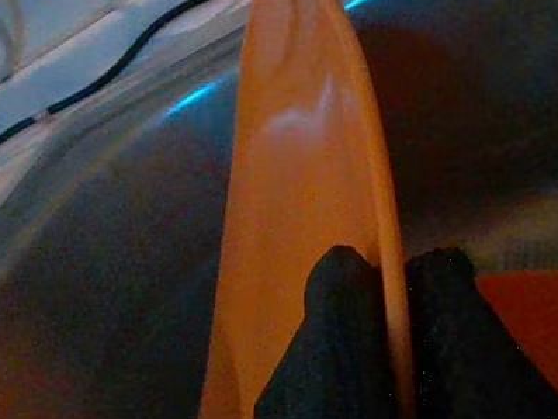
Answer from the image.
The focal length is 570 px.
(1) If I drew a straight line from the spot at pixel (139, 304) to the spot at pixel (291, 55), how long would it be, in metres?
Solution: 0.195 metres
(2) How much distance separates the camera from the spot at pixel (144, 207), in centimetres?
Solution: 33.5 centimetres
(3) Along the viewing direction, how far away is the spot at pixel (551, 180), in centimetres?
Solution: 34.8 centimetres
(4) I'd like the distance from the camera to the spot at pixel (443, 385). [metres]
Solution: 0.063 metres
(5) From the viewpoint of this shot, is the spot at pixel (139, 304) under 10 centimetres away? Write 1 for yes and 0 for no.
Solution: 0
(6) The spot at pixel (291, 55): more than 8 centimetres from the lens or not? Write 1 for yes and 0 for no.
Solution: 1
